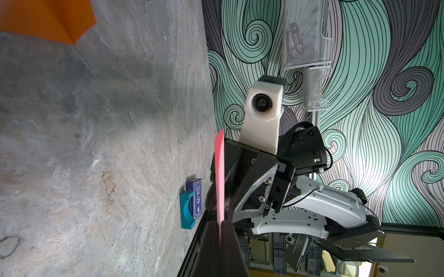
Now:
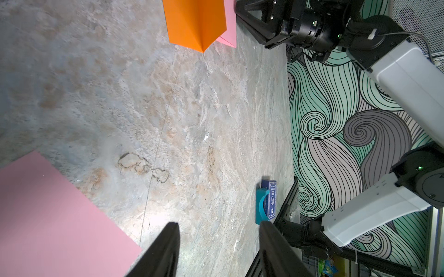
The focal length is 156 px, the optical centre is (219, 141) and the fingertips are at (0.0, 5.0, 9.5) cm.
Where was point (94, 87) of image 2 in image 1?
out of view
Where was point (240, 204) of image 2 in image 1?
[160, 219]
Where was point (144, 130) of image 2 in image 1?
out of view
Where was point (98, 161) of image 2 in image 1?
out of view
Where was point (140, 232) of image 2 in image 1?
out of view
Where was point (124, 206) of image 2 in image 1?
out of view
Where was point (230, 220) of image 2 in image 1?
[148, 242]
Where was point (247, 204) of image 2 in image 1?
[170, 213]
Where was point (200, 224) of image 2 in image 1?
[98, 271]
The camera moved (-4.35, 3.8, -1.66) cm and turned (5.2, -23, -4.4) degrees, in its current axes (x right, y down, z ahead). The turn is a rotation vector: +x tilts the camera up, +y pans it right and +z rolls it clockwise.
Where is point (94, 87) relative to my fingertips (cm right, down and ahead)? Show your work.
Match in image 1: out of view, so can't triangulate
Depth by eye ≈ 12.9 cm
Right of the camera ≈ -10.4 cm
Down from the camera ≈ -4.2 cm
Offset = (right, down, depth) − fingertips = (-10.4, -4.2, 12.9) − (0.0, 5.0, 9.5) = (-10.4, -9.2, 3.4) cm
Would closing now pinch that exact spot? no
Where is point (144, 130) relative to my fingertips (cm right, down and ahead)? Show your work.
Match in image 1: out of view, so can't triangulate
Depth by eye ≈ 16.2 cm
Right of the camera ≈ -7.7 cm
Down from the camera ≈ -1.0 cm
Offset = (right, down, depth) − fingertips = (-7.7, -1.0, 16.2) − (0.0, 5.0, 9.5) = (-7.7, -6.0, 6.7) cm
Would closing now pinch that exact spot? no
